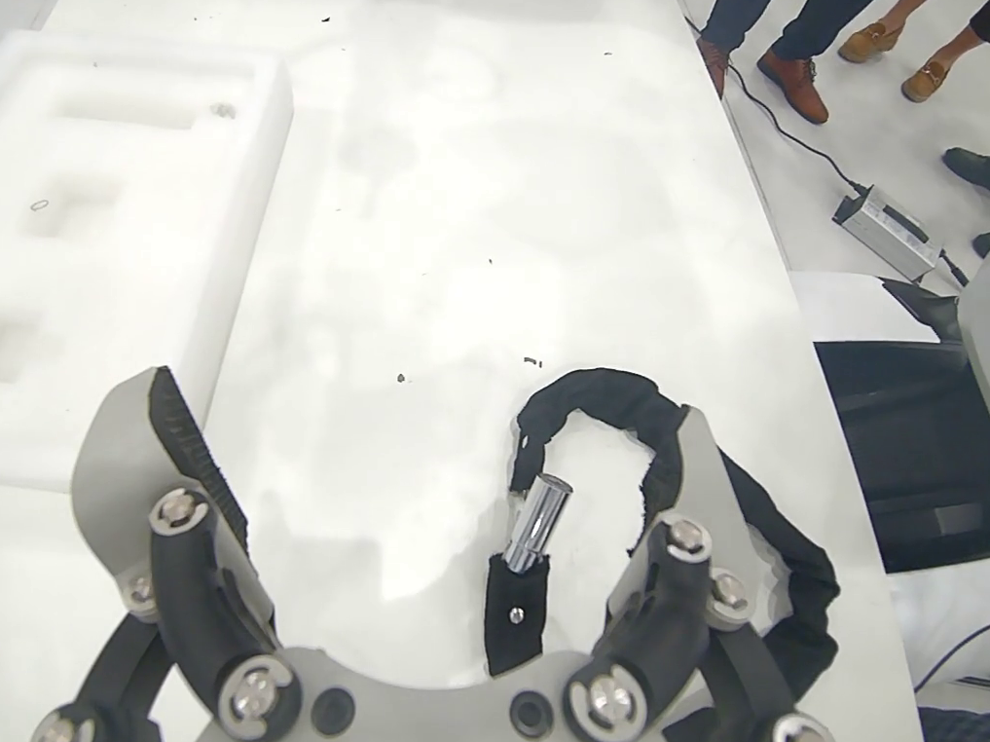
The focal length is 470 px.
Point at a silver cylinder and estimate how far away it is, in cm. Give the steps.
Location: (546, 496)
Opposite edges: (515, 572), (556, 477)
Size in the image = √((556 − 515)² + (572 − 477)²) = 103 px
True size ≈ 5.0 cm
Distance from the camera = focal length × true size ÷ size in the image = 470 × 5.0 ÷ 103 = 22.8 cm
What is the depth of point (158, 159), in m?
0.283
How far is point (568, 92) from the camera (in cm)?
39.5
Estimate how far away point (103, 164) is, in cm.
27.9
